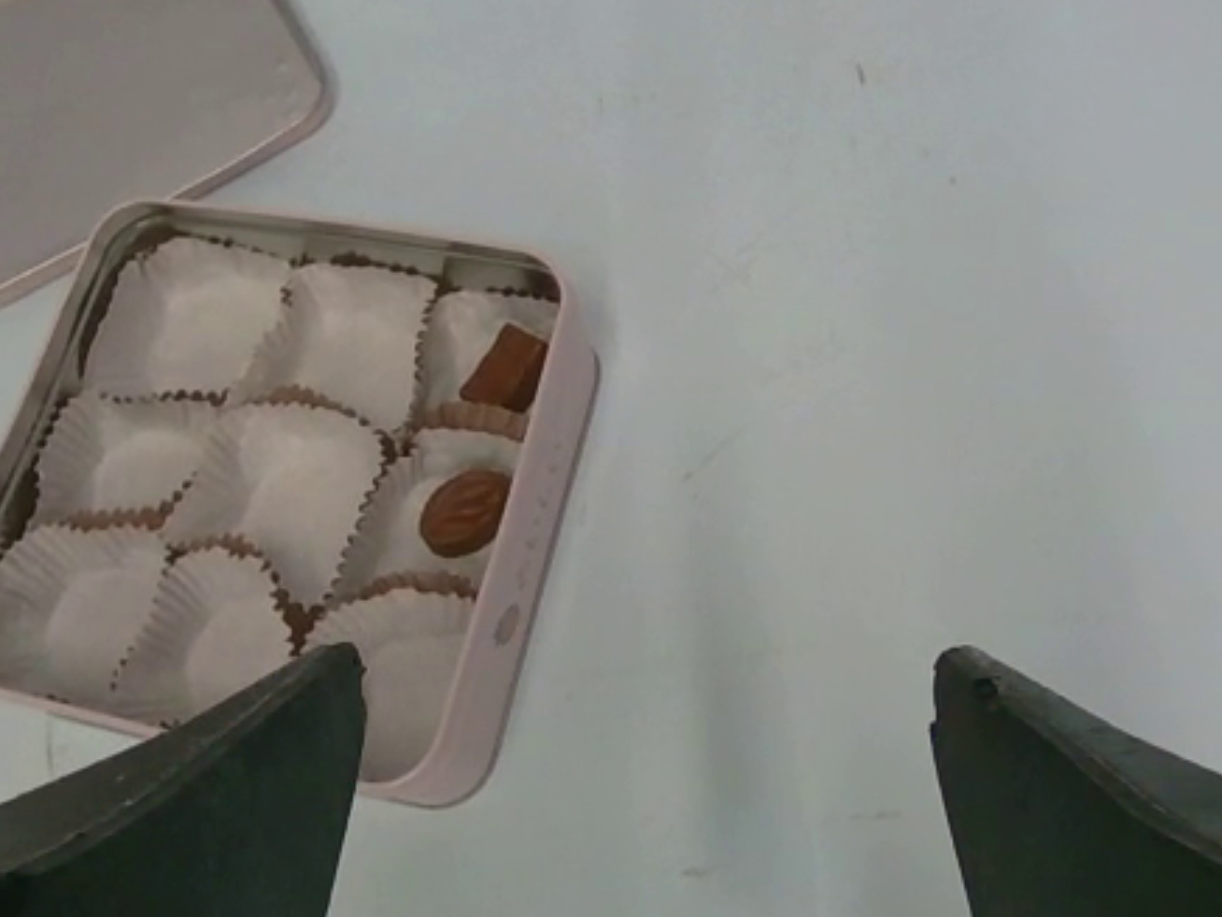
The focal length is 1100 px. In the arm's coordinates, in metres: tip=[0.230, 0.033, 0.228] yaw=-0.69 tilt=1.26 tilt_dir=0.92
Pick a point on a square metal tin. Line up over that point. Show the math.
Square metal tin: at (519, 618)
Where the gripper would land: (745, 833)
Gap right in the picture ≈ -0.069 m
Gap up in the picture ≈ 0.068 m
Picture right, in the arm's axes = (cos(yaw), sin(yaw)) = (cos(-0.69), sin(-0.69)) = (0.771, -0.637)
Picture up, in the arm's axes = (-sin(yaw), cos(yaw)) = (0.637, 0.771)
Move = gap right · picture right + gap up · picture up = -0.069 · (0.771, -0.637) + 0.068 · (0.637, 0.771) = (-0.010, 0.096) m
Target = tip + move = (0.230, 0.033) + (-0.010, 0.096) = (0.220, 0.129) m
Length of the move = √((-0.010)² + 0.096²) = 0.097 m
Lined up before the move (within 0.02 m)? 0.097 ≥ 0.02, so no
